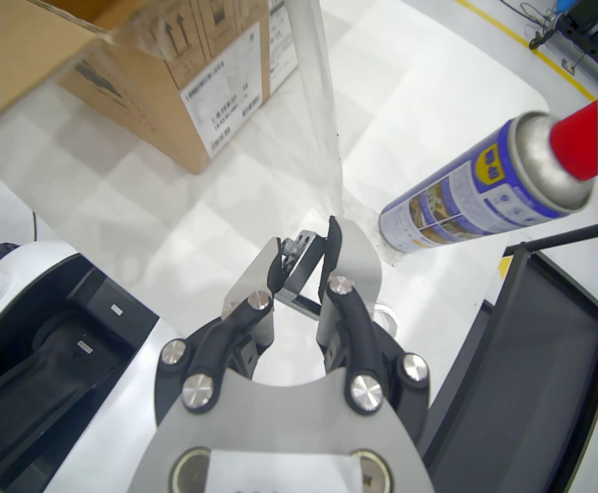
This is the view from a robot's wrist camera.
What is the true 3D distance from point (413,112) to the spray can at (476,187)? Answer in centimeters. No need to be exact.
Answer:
22 cm
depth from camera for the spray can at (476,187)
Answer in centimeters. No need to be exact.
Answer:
13 cm
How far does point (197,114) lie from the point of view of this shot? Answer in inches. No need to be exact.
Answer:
8 in
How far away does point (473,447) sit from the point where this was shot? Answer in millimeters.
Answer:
356 mm
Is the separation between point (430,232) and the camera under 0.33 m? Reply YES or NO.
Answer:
YES
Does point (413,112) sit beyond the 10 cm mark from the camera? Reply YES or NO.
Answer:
YES
